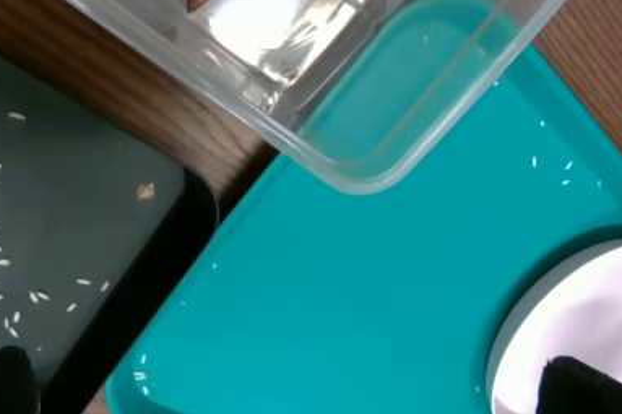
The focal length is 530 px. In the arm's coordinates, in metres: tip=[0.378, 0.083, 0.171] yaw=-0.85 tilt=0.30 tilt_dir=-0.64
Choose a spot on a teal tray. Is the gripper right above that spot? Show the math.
Teal tray: at (299, 374)
Where the gripper would land: (180, 123)
Error right in the image ≈ 0.062 m
Error up in the image ≈ -0.167 m
Image right, in the arm's axes = (cos(yaw), sin(yaw)) = (cos(-0.85), sin(-0.85)) = (0.660, -0.751)
Image up, in the arm's axes = (-sin(yaw), cos(yaw)) = (0.751, 0.660)
Move = error right × image right + error up × image up = 0.062 × (0.660, -0.751) + (-0.167) × (0.751, 0.660) = (-0.084, -0.157) m
Goal = tip + move = (0.378, 0.083) + (-0.084, -0.157) = (0.294, -0.074) m
Length of the move = √((-0.084)² + (-0.157)²) = 0.178 m
Lined up (within 0.02 m)? 0.178 ≥ 0.02, so no
